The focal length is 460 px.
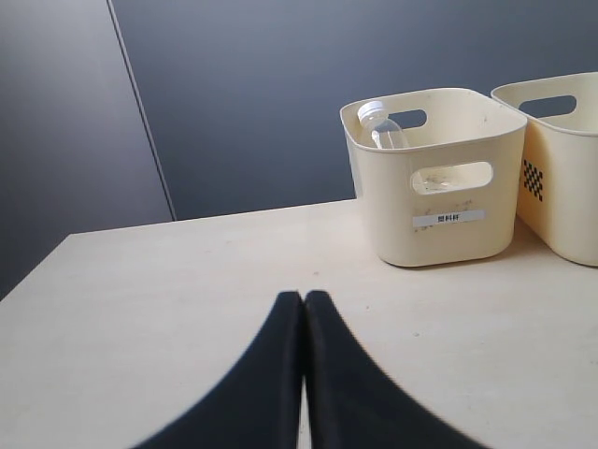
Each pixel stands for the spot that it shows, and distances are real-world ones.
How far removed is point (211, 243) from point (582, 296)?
1.481 feet

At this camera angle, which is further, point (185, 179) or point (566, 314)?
point (185, 179)

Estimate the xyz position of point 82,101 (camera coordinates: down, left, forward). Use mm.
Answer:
(-222, 467, 1010)

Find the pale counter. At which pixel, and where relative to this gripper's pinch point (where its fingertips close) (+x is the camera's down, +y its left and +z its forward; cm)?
(169, 281), offset (6.6, 16.4, 46.5)

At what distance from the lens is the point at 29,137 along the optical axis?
103.0cm

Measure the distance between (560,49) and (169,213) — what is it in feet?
2.99

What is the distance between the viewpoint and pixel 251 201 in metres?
1.09

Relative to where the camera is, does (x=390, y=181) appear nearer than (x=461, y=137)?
Yes

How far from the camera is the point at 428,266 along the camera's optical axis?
530 millimetres

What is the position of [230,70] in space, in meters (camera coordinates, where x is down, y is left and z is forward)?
(-0.282, 0.142, 0.977)

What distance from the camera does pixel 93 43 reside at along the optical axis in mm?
965

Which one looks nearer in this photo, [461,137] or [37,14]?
[461,137]

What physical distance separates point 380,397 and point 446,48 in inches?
38.30

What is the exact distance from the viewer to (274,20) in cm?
93.2

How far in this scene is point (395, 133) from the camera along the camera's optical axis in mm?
617

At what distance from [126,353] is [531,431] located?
1.200 ft

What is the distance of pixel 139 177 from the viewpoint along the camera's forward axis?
107.6 centimetres

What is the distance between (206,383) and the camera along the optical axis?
414 millimetres
